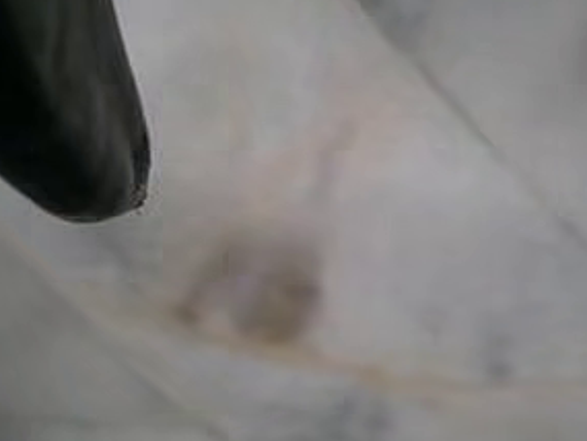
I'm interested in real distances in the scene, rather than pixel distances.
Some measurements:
[request] Length of the straight line joining the point at x=349, y=415 and the point at x=404, y=425? Answer in a sentence.
[reply] The actual distance between the point at x=349, y=415 and the point at x=404, y=425 is close to 48 mm.
[request] Estimate depth: the point at x=361, y=163. Answer in a sentence.
[reply] As far as I can tell, the point at x=361, y=163 is 614 mm from the camera.
[request] Measure how far the point at x=64, y=182 and the point at x=264, y=40 are from each other. Answer in a sentence.
[reply] The distance from the point at x=64, y=182 to the point at x=264, y=40 is 521 mm.
[request] The point at x=64, y=182 and the point at x=404, y=425: which of them is farther from the lens? Answer in a sentence.
[reply] Given the point at x=64, y=182 and the point at x=404, y=425, the farther one from the lens is the point at x=404, y=425.
[request] Estimate depth: the point at x=349, y=415. Answer in a sentence.
[reply] The range from the camera to the point at x=349, y=415 is 654 mm.
